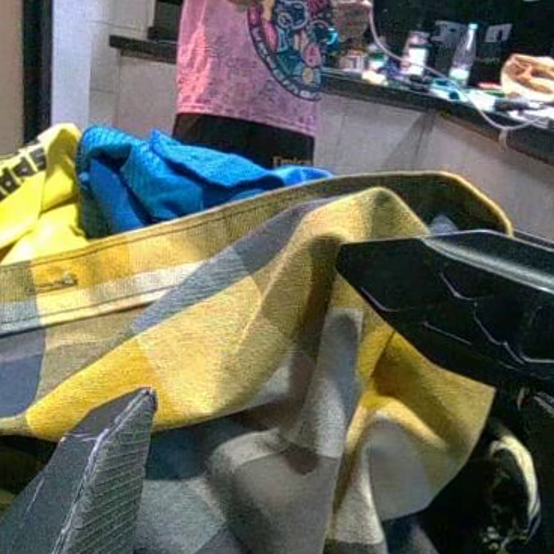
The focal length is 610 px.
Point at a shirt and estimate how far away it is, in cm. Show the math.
Location: (250, 62)
Endpoints: (180, 31), (322, 53)
Apparent size = sqrt((322 - 180)^2 + (53 - 31)^2) = 144 px
Real size ≈ 27.5 cm
Depth = focal length * real size / apparent size = 610 * 27.5 / 144 = 116.5 cm
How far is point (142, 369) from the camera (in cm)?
16.0
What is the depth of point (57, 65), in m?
0.985
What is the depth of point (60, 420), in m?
0.161
